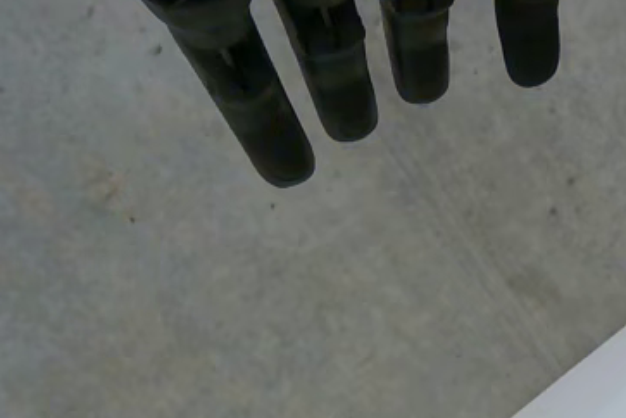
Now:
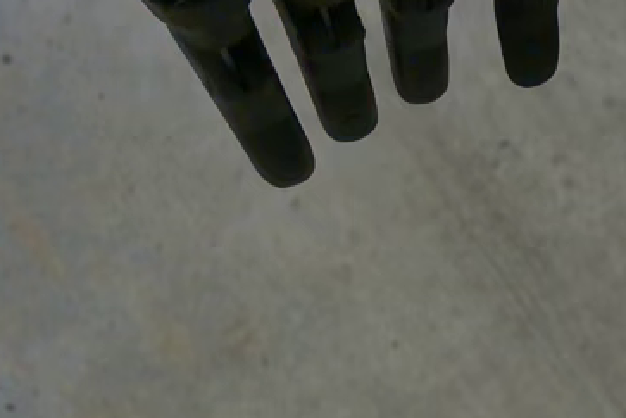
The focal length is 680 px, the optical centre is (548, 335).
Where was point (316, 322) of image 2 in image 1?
[187, 178]
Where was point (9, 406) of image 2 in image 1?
out of view
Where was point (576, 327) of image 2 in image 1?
[460, 192]
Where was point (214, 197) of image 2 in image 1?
[63, 38]
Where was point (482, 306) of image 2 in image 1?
[363, 168]
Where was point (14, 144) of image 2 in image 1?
out of view
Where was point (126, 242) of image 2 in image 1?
out of view
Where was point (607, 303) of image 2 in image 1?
[492, 169]
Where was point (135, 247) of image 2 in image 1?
out of view
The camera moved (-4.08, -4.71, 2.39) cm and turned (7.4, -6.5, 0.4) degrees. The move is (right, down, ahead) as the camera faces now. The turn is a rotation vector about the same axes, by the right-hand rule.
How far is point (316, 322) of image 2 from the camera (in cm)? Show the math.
Same point in image 1: (187, 178)
Lens distortion: small
Without the rotation = (187, 178) rotated by (-7.4, 6.5, -0.4) degrees = (286, 276)
Shift in y = 276 − 322 = -46 px
Pixels from centre = 276 − 335 = -59 px
Depth = (focal length × move down − pixels from centre × move ahead) / shift = (680 × (-4.71) − (-59) × 2.39) / (-46) = (-3202.8 − (-141.01)) / (-46) = -3061.79 / (-46) = 66.6 cm
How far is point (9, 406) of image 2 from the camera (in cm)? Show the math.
Same point in image 1: out of view, so can't triangulate
Depth ≈ 60.3 cm
